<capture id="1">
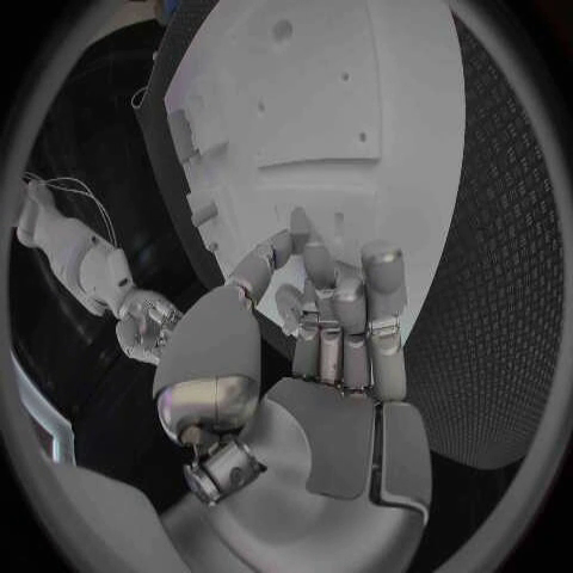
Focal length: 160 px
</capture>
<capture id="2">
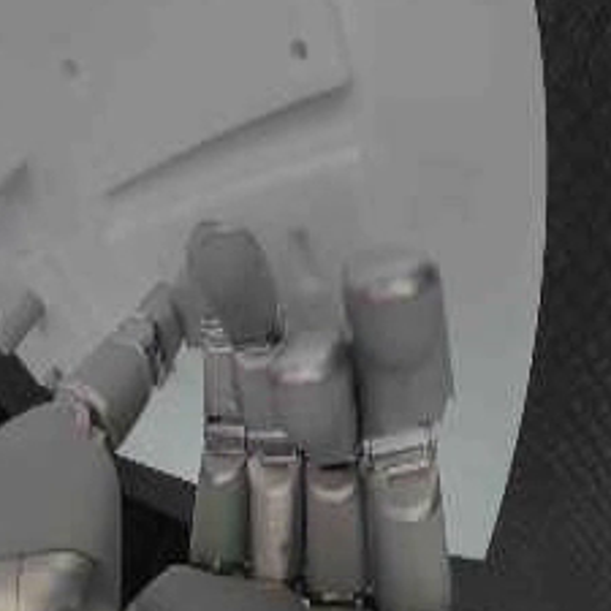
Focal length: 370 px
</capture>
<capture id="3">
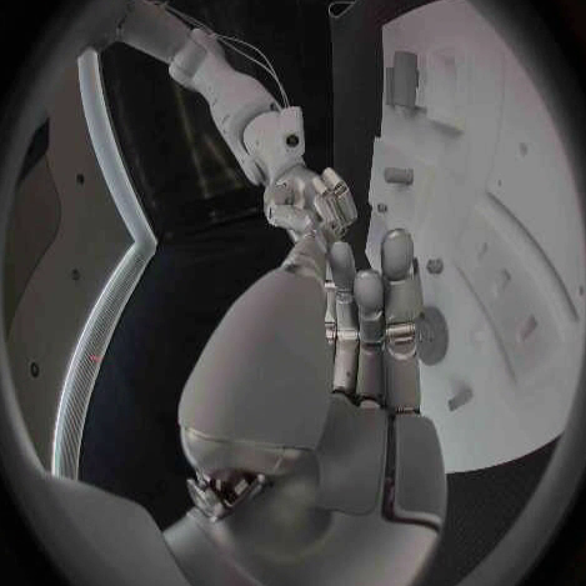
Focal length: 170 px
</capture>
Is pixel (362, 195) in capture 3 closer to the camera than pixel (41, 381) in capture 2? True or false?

false

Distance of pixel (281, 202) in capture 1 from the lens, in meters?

~0.141 m

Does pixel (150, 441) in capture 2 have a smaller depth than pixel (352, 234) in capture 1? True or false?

false

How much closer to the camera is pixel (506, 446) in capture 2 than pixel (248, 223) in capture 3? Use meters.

1.182 m

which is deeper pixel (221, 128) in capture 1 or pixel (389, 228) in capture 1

pixel (221, 128) in capture 1

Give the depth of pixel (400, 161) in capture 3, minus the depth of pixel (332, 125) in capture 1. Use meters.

0.101 m

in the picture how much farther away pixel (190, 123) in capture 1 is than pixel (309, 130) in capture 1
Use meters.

~0.060 m

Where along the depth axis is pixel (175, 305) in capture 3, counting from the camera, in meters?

~1.031 m

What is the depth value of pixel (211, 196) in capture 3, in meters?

~1.248 m

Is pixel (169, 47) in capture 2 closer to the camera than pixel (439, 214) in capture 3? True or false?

true

